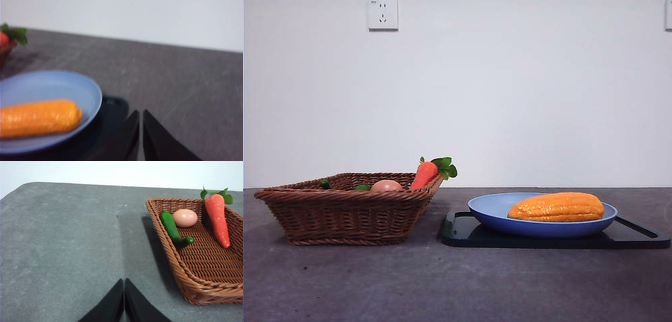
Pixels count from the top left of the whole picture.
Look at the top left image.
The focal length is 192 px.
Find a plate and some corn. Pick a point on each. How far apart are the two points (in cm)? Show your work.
Plate: at (64, 85), depth ≈ 38.9 cm
Corn: at (39, 118), depth ≈ 25.9 cm
Offset in the image plane ≈ 3.7 cm
Depth offset = 38.9 − 25.9 = 13.0 cm
Total distance = √(offset in the image plane² + depth offset²) = √(3.7² + 13.0²) = 13.5 cm
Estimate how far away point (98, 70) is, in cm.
49.4
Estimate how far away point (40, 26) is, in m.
0.772
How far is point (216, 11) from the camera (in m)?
0.674
